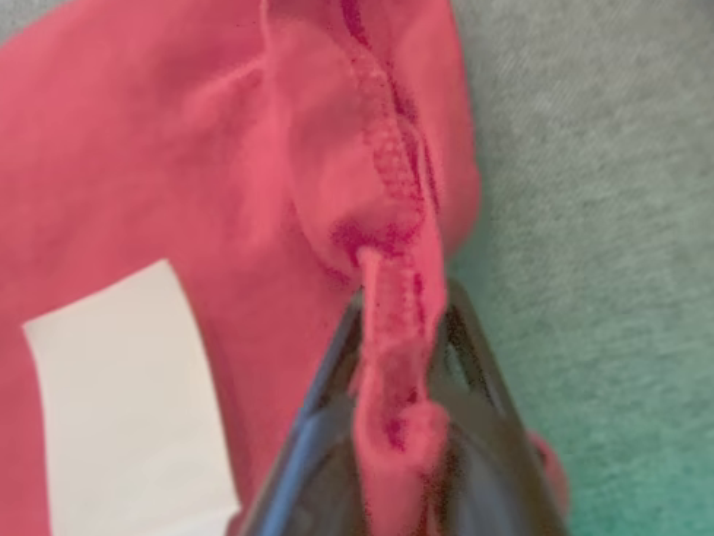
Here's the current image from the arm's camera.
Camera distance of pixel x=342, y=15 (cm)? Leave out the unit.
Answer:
11.6
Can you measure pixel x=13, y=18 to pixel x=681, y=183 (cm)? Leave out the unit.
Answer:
14.9
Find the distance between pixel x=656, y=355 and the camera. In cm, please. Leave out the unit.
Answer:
9.8
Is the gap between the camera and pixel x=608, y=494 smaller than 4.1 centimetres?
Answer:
No
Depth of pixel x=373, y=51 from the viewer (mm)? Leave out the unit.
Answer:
115
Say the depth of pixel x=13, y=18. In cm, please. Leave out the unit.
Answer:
16.7
